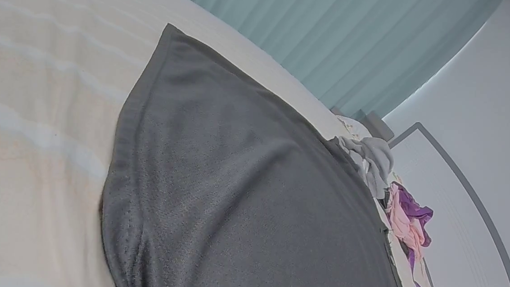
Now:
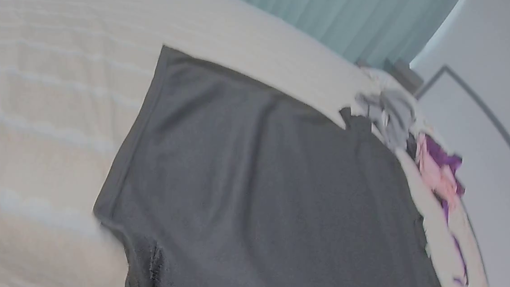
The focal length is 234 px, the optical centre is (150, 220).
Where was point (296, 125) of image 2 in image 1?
[296, 159]
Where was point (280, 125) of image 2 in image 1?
[282, 154]
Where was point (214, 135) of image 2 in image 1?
[214, 153]
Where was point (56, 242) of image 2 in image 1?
out of view
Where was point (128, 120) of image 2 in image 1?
[95, 109]
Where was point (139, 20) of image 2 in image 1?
[131, 9]
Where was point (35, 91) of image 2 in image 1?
out of view
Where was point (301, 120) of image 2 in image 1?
[300, 153]
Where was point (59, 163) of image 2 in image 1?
out of view
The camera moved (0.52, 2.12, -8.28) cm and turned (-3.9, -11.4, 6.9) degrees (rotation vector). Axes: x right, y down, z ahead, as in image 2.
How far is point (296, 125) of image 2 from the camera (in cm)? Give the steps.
Same point in image 1: (296, 159)
Lens distortion: too large to triangulate
Depth by eye ≈ 30.0 cm
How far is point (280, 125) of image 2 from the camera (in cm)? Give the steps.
Same point in image 1: (282, 154)
Lens distortion: too large to triangulate
Depth by eye ≈ 28.8 cm
